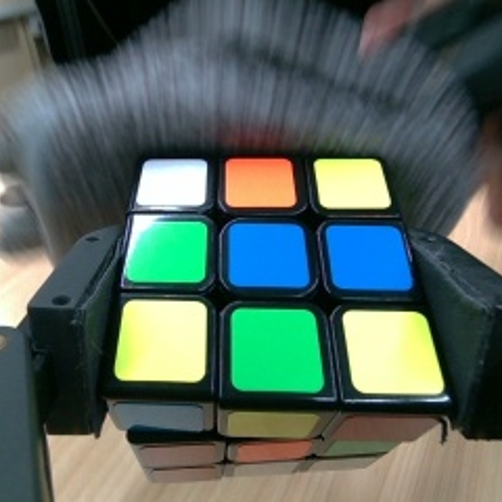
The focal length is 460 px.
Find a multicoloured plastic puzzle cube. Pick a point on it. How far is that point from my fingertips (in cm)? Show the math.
Where the fingertips would meet: at (253, 258), depth ≈ 11.2 cm
Multicoloured plastic puzzle cube: at (272, 375), depth ≈ 7.3 cm
Ahead = object depth − fingertip depth = 7.3 − 11.2 = -3.9 cm
Right of the fingertips ≈ 0.0 cm
Down from the fingertips ≈ 1.8 cm
Distance = √(ahead² + right² + down²) = √((-3.9)² + 0.0² + 1.8²) = 4.3 cm
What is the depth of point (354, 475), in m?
0.20
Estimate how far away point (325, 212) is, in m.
0.09
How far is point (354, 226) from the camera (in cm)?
9.1
